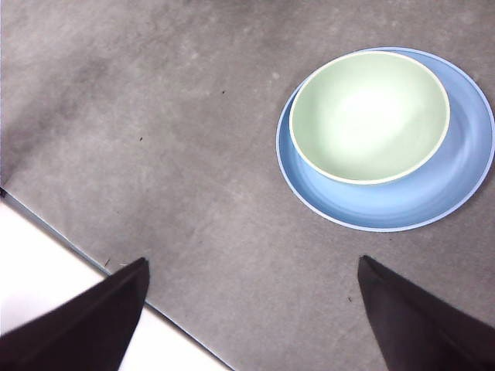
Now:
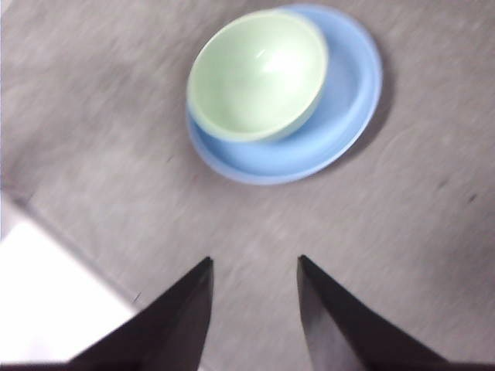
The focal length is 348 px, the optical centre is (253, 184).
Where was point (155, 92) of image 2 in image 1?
[129, 82]
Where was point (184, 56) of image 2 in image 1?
[157, 51]
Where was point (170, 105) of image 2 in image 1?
[143, 93]
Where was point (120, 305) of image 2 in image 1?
[89, 273]
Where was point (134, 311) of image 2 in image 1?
[103, 277]
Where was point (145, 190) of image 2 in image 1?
[117, 168]
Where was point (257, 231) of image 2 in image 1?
[220, 198]
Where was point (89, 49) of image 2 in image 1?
[69, 47]
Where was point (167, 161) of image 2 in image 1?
[139, 142]
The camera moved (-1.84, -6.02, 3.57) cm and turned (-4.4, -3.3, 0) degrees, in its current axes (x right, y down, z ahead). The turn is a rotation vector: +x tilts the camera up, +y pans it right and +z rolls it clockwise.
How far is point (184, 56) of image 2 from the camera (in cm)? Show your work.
Match in image 1: (157, 51)
Lens distortion: small
With the camera's turn undone = (157, 51) rotated by (4.4, 3.3, 0) degrees = (175, 22)
Shift in y = 22 − 56 = -34 px
Pixels from centre = 22 − 184 = -162 px
Depth = (focal length × move down − pixels from centre × move ahead) / shift = (348 × (-6.02) − (-162) × 3.57) / (-34) = (-2094.96 − (-578.34)) / (-34) = -1516.62 / (-34) = 44.6 cm
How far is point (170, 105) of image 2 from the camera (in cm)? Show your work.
Match in image 1: (143, 93)
Lens distortion: small
With the camera's turn undone = (143, 93) rotated by (4.4, 3.3, 0) degrees = (162, 66)
Shift in y = 66 − 105 = -39 px
Pixels from centre = 66 − 184 = -118 px
Depth = (focal length × move down − pixels from centre × move ahead) / shift = (348 × (-6.02) − (-118) × 3.57) / (-39) = (-2094.96 − (-421.26)) / (-39) = -1673.7 / (-39) = 42.9 cm
